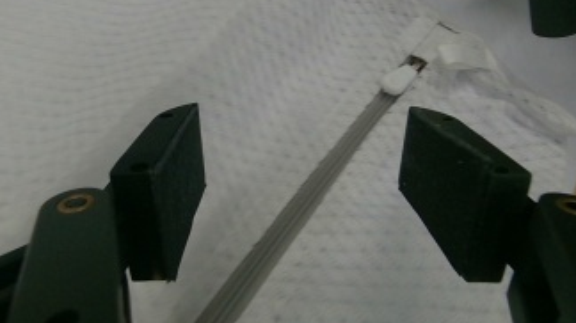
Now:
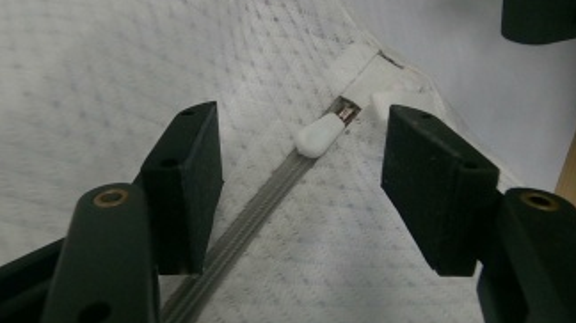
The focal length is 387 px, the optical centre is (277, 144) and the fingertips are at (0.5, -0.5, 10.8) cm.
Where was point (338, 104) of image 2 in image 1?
[410, 60]
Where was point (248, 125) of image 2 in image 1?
[344, 75]
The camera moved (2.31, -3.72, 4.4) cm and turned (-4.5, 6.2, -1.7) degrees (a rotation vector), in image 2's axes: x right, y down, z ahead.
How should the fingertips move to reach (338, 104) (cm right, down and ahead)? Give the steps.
Same point in image 1: (410, 60)
Lens distortion: small
Without the rotation = (410, 60) rotated by (4.5, -6.2, 1.7) degrees = (370, 34)
Shift in y = 34 - 104 = -70 px
Pixels from centre = 34 - 144 = -110 px
Depth = (focal length * move down - pixels from centre * move ahead) / shift = (387 * (-3.72) - (-110) * 4.4) / (-70) = (-1439.64 - (-484)) / (-70) = -955.64 / (-70) = 13.7 cm
Right of the camera = (x - centre x) * depth / focal length = (338 - 277) * 13.7 / 387 = 2.2 cm
Down from the camera = (y - centre y) * depth / focal length = (104 - 144) * 13.7 / 387 = -1.4 cm
From the fingertips = (right, down, depth) - fingertips = (2.2, -1.4, 13.7) - (0.5, -0.5, 10.8) = (1.7, -0.9, 2.9) cm
Between the fingers? no
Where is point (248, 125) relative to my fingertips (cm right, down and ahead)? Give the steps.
Same point in image 1: (344, 75)
Lens distortion: small
Without the rotation = (344, 75) rotated by (4.5, -6.2, 1.7) degrees = (305, 46)
Shift in y = 46 - 125 = -79 px
Pixels from centre = 46 - 144 = -98 px
Depth = (focal length * move down - pixels from centre * move ahead) / shift = (387 * (-3.72) - (-98) * 4.4) / (-79) = (-1439.64 - (-431.2)) / (-79) = -1008.44 / (-79) = 12.8 cm
Right of the camera = (x - centre x) * depth / focal length = (248 - 277) * 12.8 / 387 = -1.0 cm
Down from the camera = (y - centre y) * depth / focal length = (125 - 144) * 12.8 / 387 = -0.6 cm
From the fingertips = (right, down, depth) - fingertips = (-1.0, -0.6, 12.8) - (0.5, -0.5, 10.8) = (-1.5, -0.1, 2.0) cm
Between the fingers? no
